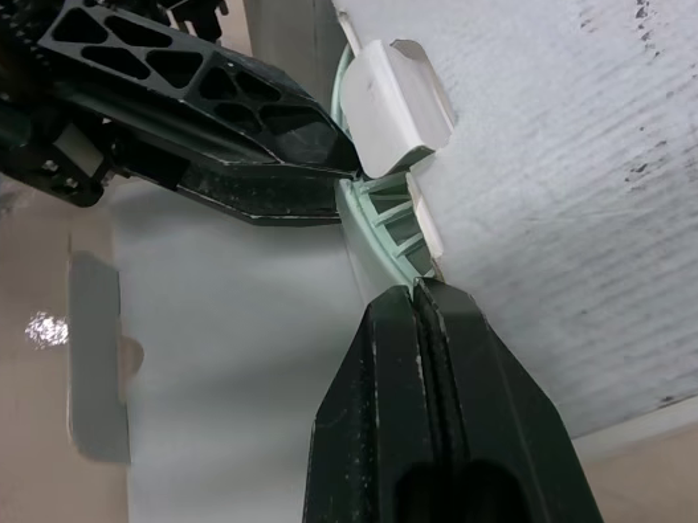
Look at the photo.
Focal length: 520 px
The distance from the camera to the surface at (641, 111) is 8.4 cm.
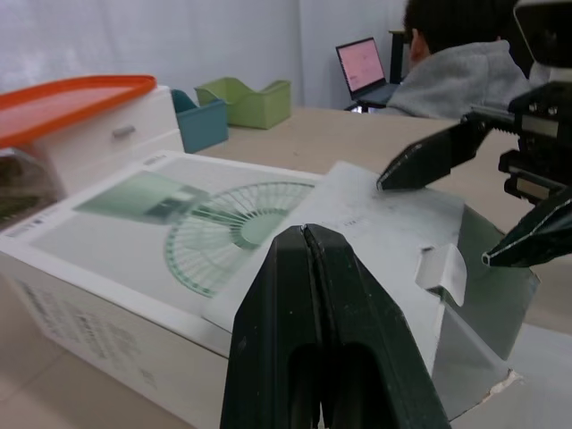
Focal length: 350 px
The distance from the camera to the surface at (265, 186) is 24.1 cm.
